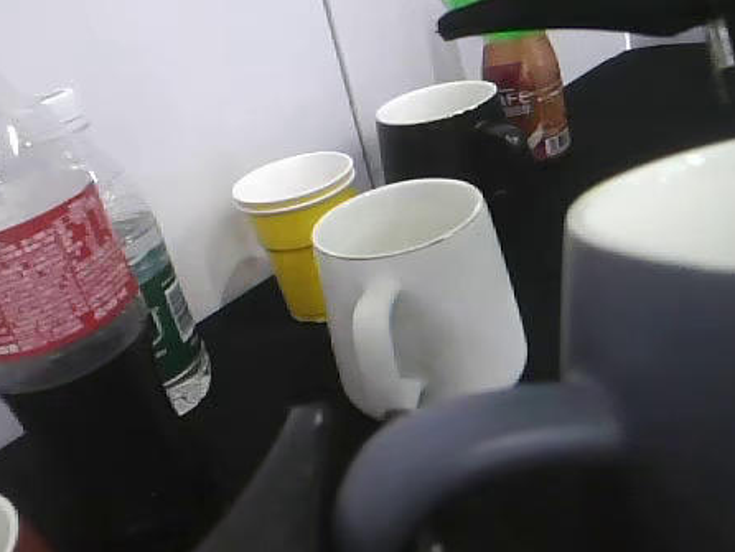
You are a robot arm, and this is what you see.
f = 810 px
Depth of point 162,391 from the viewer? Answer: 30.9cm.
Identify whichever of point 93,307 and point 267,432 lies farther from the camera. Answer: Point 267,432.
I want to know how far point 185,14 is from point 162,391. Answer: 27.5cm.
Work out how far point 185,14 is from the camera's viewpoint. Answer: 48.9cm.
